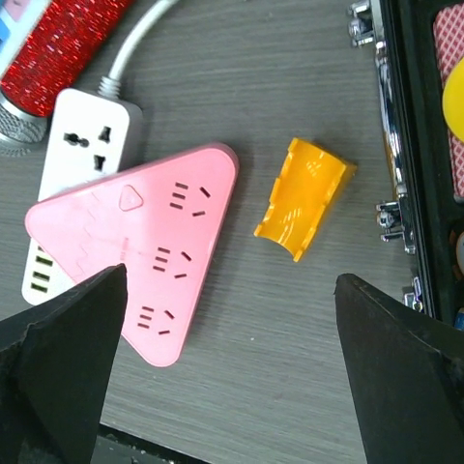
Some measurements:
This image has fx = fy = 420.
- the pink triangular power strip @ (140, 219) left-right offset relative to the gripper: left 2.2 inches
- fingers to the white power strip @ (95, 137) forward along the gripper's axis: 5.4 inches
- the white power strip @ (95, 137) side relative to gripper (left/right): left
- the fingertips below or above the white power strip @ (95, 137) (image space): below
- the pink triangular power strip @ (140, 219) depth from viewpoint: 9.9 inches
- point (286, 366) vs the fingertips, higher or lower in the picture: lower
